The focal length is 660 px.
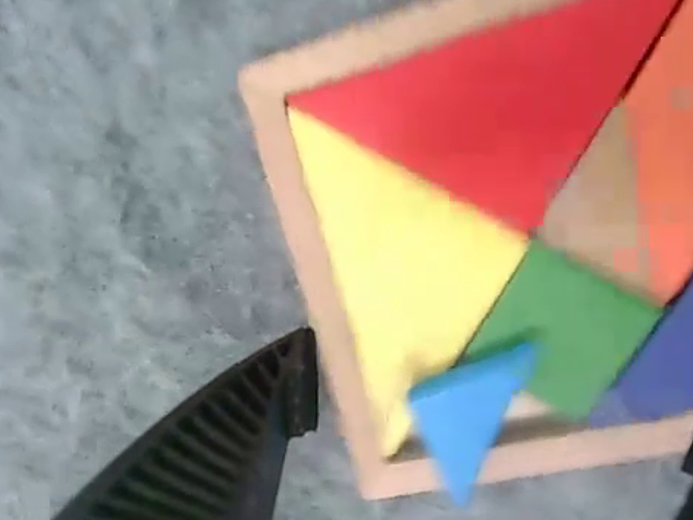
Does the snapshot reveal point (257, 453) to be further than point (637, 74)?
No

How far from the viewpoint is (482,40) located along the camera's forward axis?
6.18 inches

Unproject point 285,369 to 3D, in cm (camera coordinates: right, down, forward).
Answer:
(-1.0, 1.9, 11.5)

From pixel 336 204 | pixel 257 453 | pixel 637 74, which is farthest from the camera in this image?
pixel 336 204

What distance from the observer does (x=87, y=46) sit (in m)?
0.19

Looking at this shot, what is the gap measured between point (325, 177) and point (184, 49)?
0.171 feet

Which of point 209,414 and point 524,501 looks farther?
point 524,501

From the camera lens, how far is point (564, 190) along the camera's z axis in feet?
0.53

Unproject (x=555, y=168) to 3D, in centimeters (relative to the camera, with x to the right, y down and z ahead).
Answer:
(5.1, -2.3, 16.0)

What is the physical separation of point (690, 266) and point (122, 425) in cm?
17.3

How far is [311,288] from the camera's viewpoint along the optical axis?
184 mm

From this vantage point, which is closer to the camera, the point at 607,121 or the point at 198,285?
the point at 607,121

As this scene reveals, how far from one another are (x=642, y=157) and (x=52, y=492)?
0.21 meters

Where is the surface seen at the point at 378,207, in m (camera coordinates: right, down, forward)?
(0.008, -0.014, 0.174)

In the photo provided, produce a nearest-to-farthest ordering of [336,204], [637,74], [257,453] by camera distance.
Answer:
1. [257,453]
2. [637,74]
3. [336,204]

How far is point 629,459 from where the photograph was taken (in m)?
0.17

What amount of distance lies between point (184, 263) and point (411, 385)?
0.248 ft

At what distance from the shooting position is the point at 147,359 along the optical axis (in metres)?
0.21

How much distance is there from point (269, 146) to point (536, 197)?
0.232 ft

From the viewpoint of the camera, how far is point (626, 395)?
0.17 meters

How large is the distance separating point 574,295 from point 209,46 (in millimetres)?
116

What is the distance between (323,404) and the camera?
0.20 m

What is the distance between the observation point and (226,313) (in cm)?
19.8
